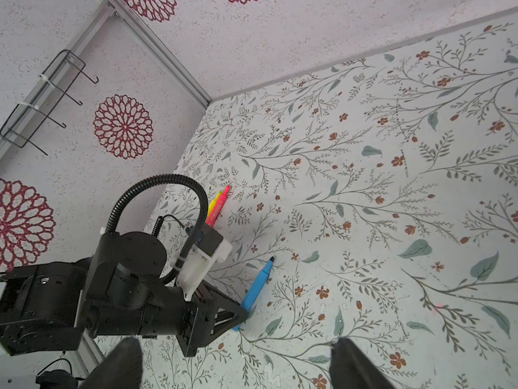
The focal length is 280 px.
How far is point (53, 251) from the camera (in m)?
0.708
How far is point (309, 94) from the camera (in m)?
0.593
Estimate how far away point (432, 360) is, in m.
0.268
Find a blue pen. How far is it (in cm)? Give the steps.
Location: (262, 276)
Edges: (244, 308), (273, 257)
Size in the image = √((273 − 244)² + (308 − 257)²) = 59 px
Actual size ≈ 8.6 cm
Depth = focal length × actual size ÷ size in the image = 280 × 8.6 ÷ 59 = 40.8 cm
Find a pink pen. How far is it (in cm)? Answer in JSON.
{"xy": [224, 195], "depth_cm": 59.8}
